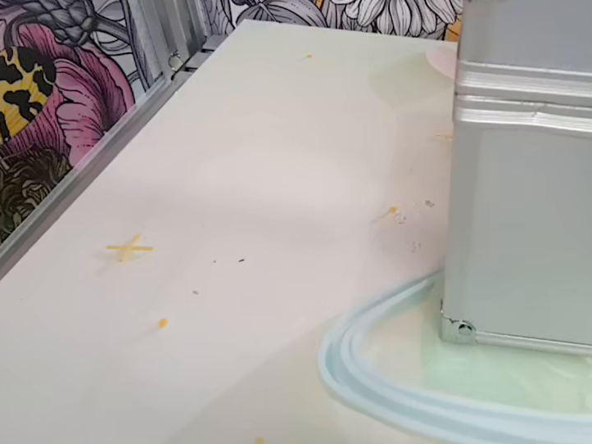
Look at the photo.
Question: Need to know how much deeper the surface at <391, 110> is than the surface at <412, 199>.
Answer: About 2.5 inches.

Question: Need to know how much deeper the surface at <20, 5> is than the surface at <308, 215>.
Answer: About 2.8 inches.

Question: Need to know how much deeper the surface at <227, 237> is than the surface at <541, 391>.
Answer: About 3.9 inches.

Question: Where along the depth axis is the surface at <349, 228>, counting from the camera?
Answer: Estimated at 12.0 inches.

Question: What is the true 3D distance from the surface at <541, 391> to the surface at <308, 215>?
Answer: About 6.0 inches apart.

